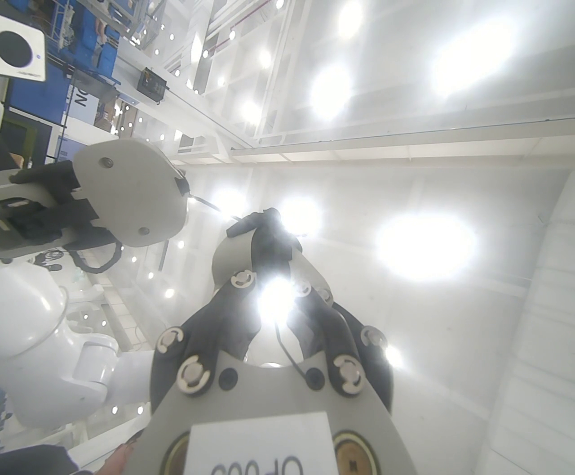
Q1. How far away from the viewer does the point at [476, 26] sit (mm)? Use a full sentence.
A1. In camera coordinates, the point at [476, 26] has a depth of 3442 mm.

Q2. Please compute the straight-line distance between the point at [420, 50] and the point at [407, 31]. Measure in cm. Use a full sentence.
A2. In the real scene, the point at [420, 50] and the point at [407, 31] are separated by 45.6 cm, point to point.

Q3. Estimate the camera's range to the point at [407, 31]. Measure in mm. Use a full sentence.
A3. The distance from the camera to the point at [407, 31] is 3832 mm.

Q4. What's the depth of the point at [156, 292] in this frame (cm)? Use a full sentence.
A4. The point at [156, 292] has a depth from the camera of 650.9 cm.

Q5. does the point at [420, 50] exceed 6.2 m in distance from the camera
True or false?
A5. false

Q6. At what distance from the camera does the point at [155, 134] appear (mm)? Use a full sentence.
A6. The point at [155, 134] sits 6262 mm from the camera.

